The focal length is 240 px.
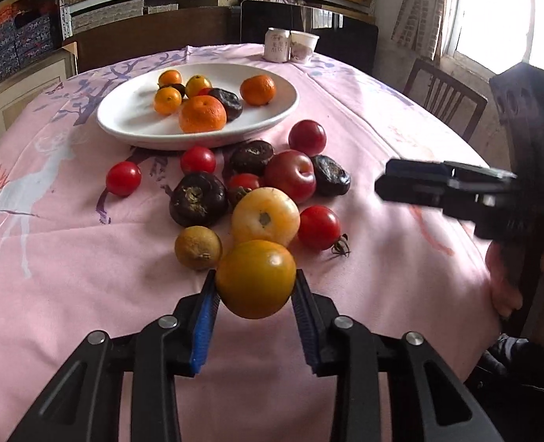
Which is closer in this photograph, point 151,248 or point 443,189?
point 443,189

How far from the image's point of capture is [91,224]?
15.3cm

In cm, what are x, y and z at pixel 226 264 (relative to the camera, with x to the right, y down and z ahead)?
(-2.0, 1.9, 10.3)

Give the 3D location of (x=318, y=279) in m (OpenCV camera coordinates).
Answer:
(0.030, 0.037, 0.148)

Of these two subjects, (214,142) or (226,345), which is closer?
(226,345)

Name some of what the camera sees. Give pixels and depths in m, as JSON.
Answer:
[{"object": "red apple", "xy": [291, 176], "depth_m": 0.169}, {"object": "orange-yellow fruit", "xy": [256, 278], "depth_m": 0.097}, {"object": "white plate", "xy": [133, 116], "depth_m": 0.251}, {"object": "pale yellow fruit", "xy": [265, 216], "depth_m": 0.138}, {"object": "can", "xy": [277, 44], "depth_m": 0.475}, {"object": "wooden chair", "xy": [443, 96], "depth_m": 0.690}]

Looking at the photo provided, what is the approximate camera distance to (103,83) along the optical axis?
362 mm

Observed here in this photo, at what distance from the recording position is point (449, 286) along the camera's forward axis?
0.478 ft

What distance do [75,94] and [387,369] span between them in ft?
2.026

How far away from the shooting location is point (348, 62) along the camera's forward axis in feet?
4.191

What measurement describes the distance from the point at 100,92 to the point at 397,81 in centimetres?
170.3

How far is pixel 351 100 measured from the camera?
14.75 inches

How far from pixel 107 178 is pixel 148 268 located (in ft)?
0.290

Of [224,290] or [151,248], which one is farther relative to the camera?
[151,248]

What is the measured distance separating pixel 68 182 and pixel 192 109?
14.9 centimetres

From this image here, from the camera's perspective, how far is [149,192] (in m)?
0.183

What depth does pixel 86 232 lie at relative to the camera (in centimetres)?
14.8

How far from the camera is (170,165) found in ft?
0.671
